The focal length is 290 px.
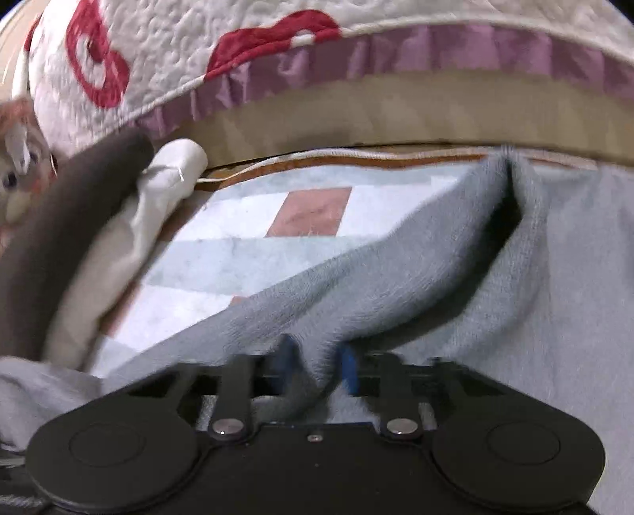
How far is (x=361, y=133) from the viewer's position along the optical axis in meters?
0.308

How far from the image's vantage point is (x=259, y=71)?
0.876 ft

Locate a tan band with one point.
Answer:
[396, 115]

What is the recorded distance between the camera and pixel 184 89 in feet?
1.024

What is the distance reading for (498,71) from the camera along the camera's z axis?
0.590 ft

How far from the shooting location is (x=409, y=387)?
0.244ft

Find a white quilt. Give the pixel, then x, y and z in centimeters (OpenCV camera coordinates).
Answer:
(197, 52), at (-15.3, -27.9, 26.4)

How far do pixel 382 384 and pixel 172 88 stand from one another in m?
0.444

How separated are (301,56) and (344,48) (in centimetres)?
4.7

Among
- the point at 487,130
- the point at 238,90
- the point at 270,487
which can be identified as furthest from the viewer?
the point at 238,90

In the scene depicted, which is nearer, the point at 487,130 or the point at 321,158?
the point at 487,130

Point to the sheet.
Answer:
(246, 258)

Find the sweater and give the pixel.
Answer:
(436, 277)

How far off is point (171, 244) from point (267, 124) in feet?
0.627

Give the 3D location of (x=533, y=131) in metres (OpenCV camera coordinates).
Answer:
(0.211, -0.144, 0.210)

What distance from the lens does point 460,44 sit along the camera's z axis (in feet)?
0.578

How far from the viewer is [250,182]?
334 millimetres

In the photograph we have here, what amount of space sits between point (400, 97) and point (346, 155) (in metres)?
0.086

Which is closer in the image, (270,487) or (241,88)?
(270,487)

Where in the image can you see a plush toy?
(20, 158)

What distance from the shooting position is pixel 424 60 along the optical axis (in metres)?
0.205

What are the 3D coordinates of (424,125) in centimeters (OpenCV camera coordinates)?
(10.8, -15.8, 26.7)
